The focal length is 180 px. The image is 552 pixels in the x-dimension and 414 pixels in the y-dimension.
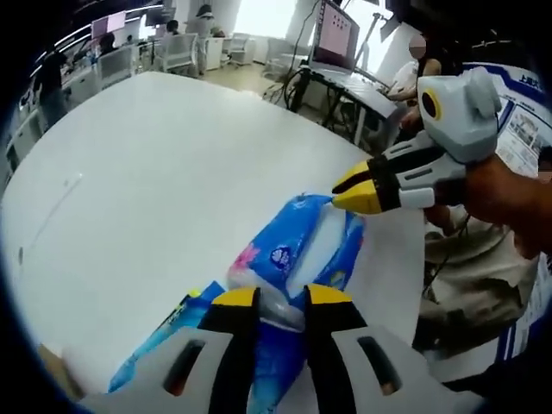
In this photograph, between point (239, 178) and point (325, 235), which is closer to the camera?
point (325, 235)

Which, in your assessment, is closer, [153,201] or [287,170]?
[153,201]

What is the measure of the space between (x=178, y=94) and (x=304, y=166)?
1.319 feet

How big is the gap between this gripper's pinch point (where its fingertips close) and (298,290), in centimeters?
1.9

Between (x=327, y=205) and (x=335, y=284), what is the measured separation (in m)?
0.076

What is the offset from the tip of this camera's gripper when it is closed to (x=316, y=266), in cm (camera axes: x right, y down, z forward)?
(2.9, -0.3, 1.1)

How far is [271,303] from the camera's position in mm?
120

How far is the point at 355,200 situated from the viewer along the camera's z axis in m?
0.155

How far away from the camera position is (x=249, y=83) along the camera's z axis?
2.493 m

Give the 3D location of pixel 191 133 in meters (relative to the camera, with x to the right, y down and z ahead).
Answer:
(-0.160, -0.127, 0.275)

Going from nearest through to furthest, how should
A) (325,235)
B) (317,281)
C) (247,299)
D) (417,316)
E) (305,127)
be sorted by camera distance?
(247,299) < (317,281) < (325,235) < (417,316) < (305,127)

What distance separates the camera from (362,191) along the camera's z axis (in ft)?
0.493

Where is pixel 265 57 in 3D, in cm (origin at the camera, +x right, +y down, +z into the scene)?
(-41.5, -350.2, 324.3)

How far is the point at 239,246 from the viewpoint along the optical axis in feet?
0.608

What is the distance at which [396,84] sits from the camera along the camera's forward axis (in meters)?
1.549

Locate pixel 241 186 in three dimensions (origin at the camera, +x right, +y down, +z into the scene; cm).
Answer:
(-5.3, -2.4, 23.3)

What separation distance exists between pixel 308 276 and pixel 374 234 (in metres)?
0.164

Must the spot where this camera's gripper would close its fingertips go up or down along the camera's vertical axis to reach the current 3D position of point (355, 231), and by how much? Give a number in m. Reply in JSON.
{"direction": "up", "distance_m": 0.026}

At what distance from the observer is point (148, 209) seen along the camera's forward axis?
0.581ft

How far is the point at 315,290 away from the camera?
0.333ft

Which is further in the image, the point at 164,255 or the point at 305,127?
the point at 305,127

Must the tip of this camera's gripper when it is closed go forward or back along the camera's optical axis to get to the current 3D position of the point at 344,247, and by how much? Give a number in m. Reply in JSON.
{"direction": "forward", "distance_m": 0.022}

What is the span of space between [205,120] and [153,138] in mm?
109

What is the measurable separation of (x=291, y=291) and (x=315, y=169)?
0.214m

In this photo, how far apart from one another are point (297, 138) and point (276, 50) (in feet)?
14.050

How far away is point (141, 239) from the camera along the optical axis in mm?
154

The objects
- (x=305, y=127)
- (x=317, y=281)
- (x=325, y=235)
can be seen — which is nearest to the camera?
(x=317, y=281)
